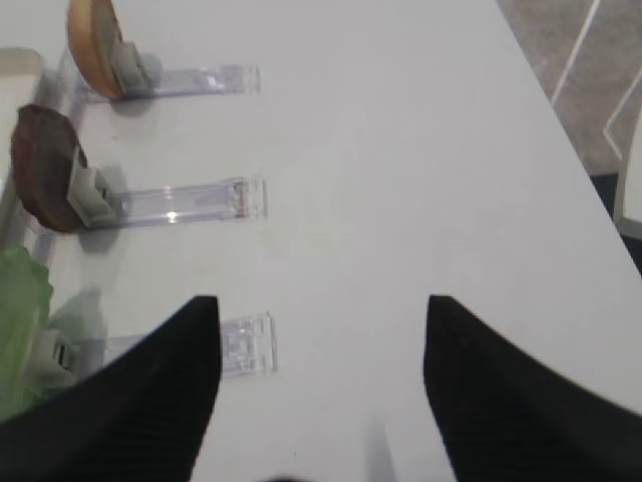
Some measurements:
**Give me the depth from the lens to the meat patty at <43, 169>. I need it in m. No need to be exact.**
0.31 meters.

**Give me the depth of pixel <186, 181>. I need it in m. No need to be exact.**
0.41 meters.

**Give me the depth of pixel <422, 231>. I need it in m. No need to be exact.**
0.39 meters.

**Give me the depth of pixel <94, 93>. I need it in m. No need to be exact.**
0.47 meters.

